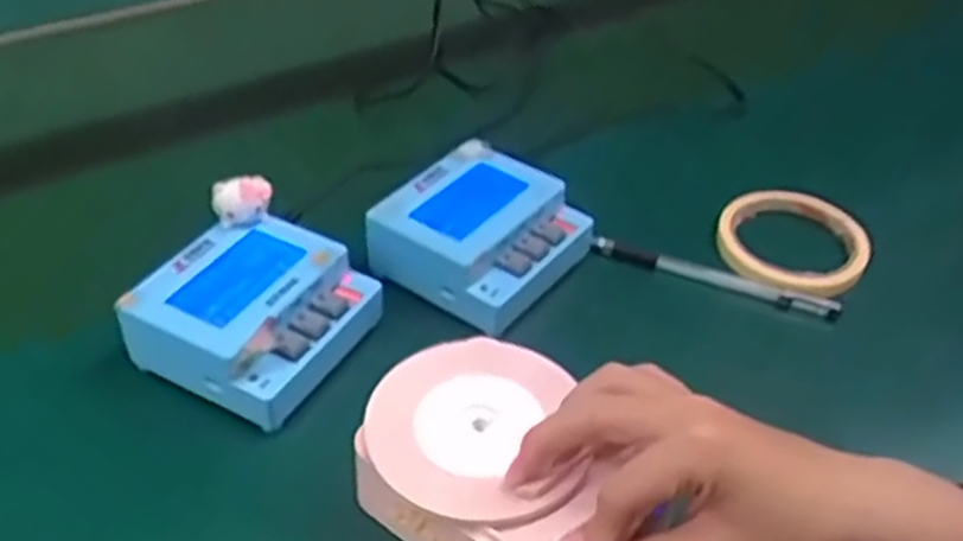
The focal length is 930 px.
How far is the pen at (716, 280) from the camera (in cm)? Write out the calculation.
Edges: (592, 244), (841, 313)
Physical size parallel to the image plane ≈ 15.8 cm
Size in the image = √((841 - 592)² + (313 - 244)²) = 258 px
Distance = focal length × physical size / size in the image = 930 × 15.8 / 258 = 57.0 cm
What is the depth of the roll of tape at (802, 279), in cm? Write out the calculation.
Edges: (716, 225), (871, 258)
Physical size parallel to the image plane ≈ 10.0 cm
Size in the image = √((871 - 716)² + (258 - 225)²) = 158 px
Distance = focal length × physical size / size in the image = 930 × 10.0 / 158 = 58.9 cm
